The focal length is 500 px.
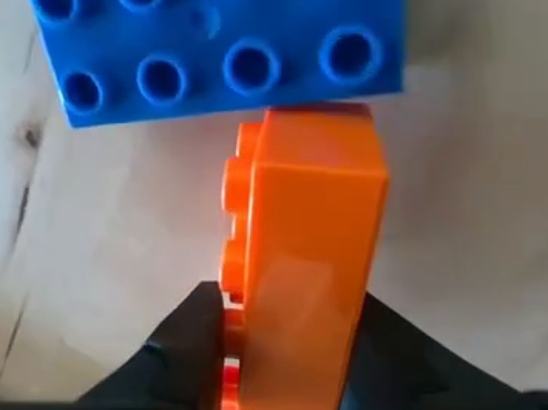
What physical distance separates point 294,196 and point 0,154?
93mm

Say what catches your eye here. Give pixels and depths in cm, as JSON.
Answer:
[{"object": "orange block", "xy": [303, 272], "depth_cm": 7.6}, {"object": "blue eight-stud brick", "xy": [219, 23], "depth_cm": 7.9}]

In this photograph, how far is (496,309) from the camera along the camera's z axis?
0.400 ft

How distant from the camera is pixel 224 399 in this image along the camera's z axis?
9.2cm

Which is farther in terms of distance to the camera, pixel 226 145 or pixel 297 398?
pixel 226 145

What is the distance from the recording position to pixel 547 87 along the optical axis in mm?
99

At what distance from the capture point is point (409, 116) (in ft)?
0.345

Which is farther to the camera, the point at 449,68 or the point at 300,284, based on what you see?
the point at 449,68

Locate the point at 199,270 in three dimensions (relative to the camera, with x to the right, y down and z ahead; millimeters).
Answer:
(-20, 17, 131)

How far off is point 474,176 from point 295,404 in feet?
0.196

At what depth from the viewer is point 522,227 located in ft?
0.368

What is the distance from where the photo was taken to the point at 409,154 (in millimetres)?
109

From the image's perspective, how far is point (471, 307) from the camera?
0.123 m

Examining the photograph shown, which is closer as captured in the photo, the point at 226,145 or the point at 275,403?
the point at 275,403

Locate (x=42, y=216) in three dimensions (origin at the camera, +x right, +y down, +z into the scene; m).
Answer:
(-0.064, 0.003, 0.132)

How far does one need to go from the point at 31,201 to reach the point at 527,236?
122 mm

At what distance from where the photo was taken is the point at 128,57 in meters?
0.084
